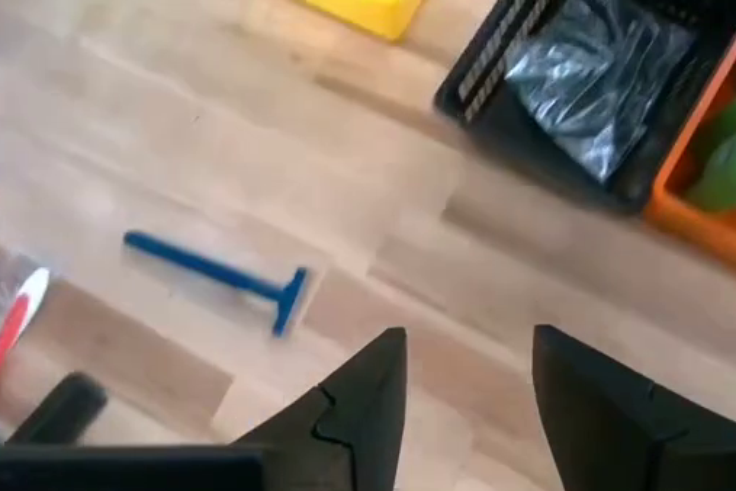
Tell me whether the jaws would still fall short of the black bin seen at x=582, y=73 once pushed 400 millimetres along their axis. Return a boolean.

false

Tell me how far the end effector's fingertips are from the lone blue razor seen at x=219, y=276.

approximately 0.209 metres

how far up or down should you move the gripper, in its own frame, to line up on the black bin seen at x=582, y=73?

up by 0.062 metres

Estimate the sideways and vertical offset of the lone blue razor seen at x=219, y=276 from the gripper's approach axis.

left by 0.133 metres, down by 0.048 metres

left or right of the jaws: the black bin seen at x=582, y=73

right

